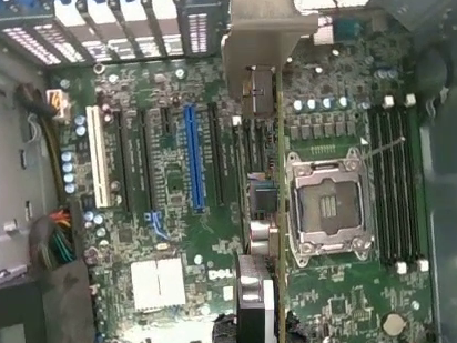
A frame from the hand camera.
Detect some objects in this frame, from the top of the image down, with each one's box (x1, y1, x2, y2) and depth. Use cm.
black RAM slot: [207, 102, 225, 205]; 38.3 cm
blue PCIe slot: [184, 104, 205, 211]; 38.0 cm
black RAM slot: [400, 108, 423, 258]; 39.7 cm
black RAM slot: [389, 109, 413, 261]; 39.4 cm
black RAM slot: [139, 110, 158, 211]; 37.9 cm
black RAM slot: [369, 110, 390, 264]; 39.5 cm
black RAM slot: [380, 111, 400, 262]; 39.7 cm
black RAM slot: [116, 113, 133, 212]; 37.8 cm
silver CPU socket: [286, 148, 374, 268]; 39.4 cm

